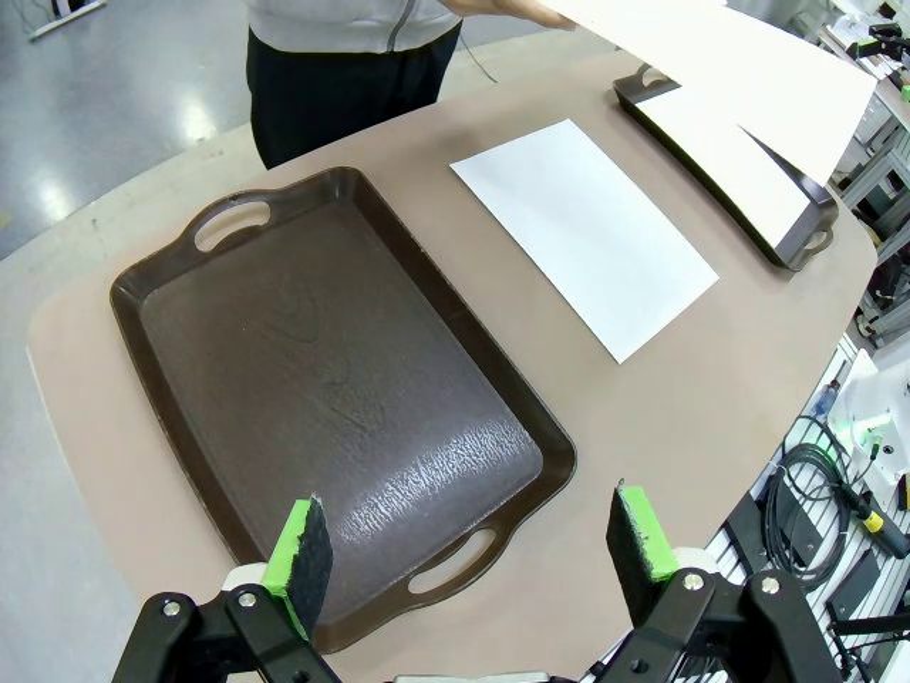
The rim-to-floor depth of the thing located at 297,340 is 2.0 centimeters.
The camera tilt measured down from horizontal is 64°.
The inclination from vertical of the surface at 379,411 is 89°.
